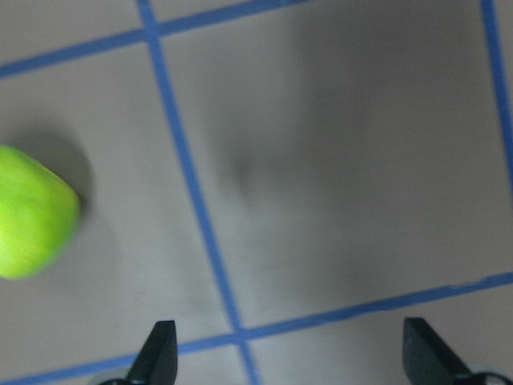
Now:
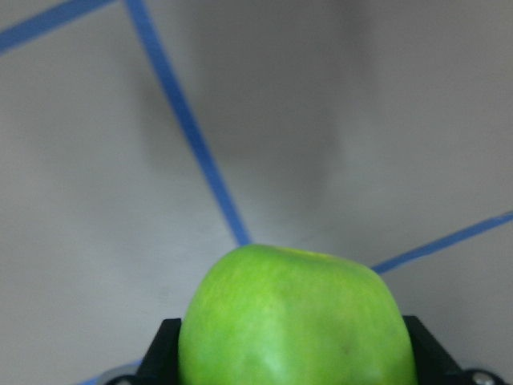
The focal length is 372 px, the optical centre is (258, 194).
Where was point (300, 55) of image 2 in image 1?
[320, 117]
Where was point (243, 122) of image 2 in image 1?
[268, 164]
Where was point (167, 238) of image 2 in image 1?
[191, 256]
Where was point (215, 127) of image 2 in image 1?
[245, 166]
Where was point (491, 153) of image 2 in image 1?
[490, 221]
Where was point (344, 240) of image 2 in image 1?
[347, 284]
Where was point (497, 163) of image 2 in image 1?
[496, 231]
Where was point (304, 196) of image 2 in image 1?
[314, 236]
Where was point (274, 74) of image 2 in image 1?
[297, 129]
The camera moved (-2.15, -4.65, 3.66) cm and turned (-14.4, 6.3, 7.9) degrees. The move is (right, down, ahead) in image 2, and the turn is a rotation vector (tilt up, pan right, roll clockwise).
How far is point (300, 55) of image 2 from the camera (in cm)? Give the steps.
Same point in image 1: (320, 117)
Lens distortion: small
With the camera's turn undone = (320, 117) rotated by (14.4, -6.3, -7.9) degrees = (263, 8)
Disparity in y = 8 - 55 = -47 px
Pixels from centre = 8 - 194 = -186 px
Depth = (focal length · move down - pixels from centre · move ahead) / disparity = (372 · (-4.65) - (-186) · 3.66) / (-47) = (-1729.8 - (-680.76)) / (-47) = -1049.04 / (-47) = 22.3 cm
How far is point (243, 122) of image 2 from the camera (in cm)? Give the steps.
Same point in image 1: (268, 164)
Lens distortion: small
With the camera's turn undone = (268, 164) rotated by (14.4, -6.3, -7.9) degrees = (215, 67)
Disparity in y = 67 - 122 = -55 px
Pixels from centre = 67 - 194 = -127 px
Depth = (focal length · move down - pixels from centre · move ahead) / disparity = (372 · (-4.65) - (-127) · 3.66) / (-55) = (-1729.8 - (-464.82)) / (-55) = -1264.98 / (-55) = 23.0 cm
